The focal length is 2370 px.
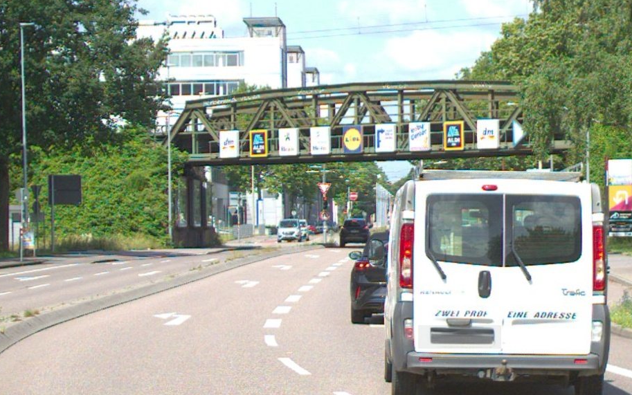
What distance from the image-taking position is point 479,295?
19.5 metres

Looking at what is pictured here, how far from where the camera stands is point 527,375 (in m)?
19.4

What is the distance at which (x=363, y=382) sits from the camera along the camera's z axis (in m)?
23.9

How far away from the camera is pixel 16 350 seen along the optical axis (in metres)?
28.5

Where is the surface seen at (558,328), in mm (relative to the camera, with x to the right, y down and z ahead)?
(1999, 1068, 19500)

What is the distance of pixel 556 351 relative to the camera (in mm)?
19496

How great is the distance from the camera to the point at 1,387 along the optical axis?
74.7ft

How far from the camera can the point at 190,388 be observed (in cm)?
2289

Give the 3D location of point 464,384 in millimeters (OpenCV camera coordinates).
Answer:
(1262, 1586, 20115)

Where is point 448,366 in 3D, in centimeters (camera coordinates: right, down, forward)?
(109, 138, 1947)

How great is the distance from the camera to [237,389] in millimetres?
22915

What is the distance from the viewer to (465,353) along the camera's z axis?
19450 mm
